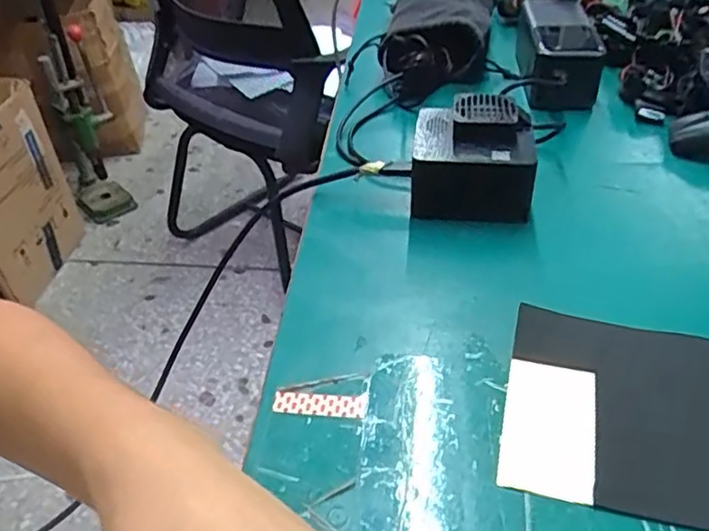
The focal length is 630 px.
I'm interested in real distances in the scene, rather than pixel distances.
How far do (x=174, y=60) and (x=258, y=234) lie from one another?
0.452m

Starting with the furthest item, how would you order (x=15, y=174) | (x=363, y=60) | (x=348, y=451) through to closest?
1. (x=15, y=174)
2. (x=363, y=60)
3. (x=348, y=451)

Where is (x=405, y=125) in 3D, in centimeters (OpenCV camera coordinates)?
(4.3, -11.9, 53.6)

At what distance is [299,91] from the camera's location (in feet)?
3.560

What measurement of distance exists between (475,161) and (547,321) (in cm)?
11.3

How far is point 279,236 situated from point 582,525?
104.9cm

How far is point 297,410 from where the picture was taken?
30.8 cm

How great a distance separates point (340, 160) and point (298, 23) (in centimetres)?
59.6

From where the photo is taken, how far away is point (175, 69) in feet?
4.040

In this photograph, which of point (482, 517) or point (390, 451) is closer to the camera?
point (482, 517)

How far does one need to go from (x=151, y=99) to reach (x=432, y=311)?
1129mm

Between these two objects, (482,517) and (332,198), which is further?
(332,198)

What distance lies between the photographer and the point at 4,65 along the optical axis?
1.645 m

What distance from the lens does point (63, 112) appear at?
1.511 metres

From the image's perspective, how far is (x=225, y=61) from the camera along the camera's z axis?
1154 mm

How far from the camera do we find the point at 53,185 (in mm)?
1430

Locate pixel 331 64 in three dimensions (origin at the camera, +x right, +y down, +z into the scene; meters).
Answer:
(-0.037, -0.325, 1.024)

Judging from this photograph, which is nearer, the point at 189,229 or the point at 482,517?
the point at 482,517

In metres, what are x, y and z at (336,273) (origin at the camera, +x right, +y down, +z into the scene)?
(-0.011, 0.005, 0.386)

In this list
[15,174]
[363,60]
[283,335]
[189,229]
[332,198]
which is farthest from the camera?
[189,229]

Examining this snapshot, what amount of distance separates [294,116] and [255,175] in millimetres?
579

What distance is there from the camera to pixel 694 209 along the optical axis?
40.8cm

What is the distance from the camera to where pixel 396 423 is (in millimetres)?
301
